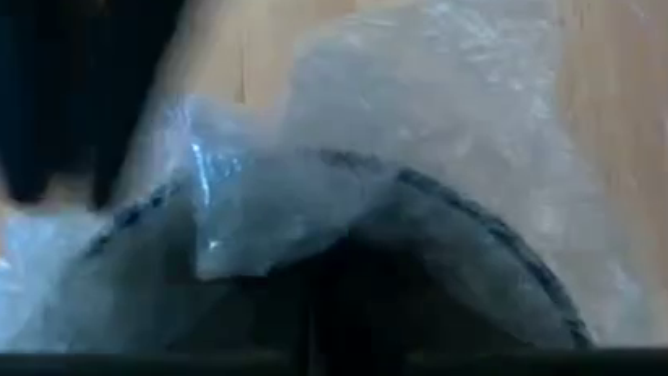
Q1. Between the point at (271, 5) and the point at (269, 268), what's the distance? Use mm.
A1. 123mm

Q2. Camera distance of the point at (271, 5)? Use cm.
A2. 17.6cm

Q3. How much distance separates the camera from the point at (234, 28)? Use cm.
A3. 17.3cm

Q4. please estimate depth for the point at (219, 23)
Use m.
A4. 0.173m

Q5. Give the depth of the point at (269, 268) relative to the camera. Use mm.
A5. 79mm

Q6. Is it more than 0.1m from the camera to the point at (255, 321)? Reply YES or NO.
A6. NO

